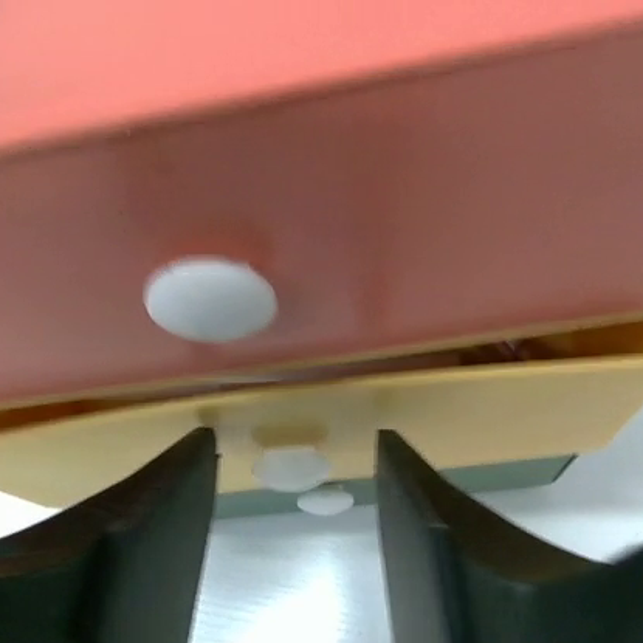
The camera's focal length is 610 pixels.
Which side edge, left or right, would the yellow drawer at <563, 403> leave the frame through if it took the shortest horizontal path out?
right
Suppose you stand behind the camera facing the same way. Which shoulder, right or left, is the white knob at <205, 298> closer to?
left
